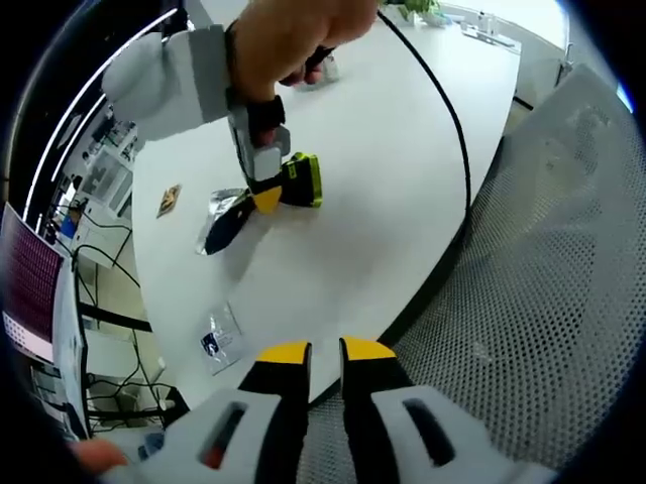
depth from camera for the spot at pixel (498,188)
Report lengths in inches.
about 6.7 in
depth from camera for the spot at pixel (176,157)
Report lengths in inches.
about 15.6 in
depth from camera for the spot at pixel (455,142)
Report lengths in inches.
about 8.0 in
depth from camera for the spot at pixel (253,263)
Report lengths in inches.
about 8.2 in
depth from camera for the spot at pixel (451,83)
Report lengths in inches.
about 10.2 in
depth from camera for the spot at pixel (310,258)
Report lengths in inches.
about 7.6 in
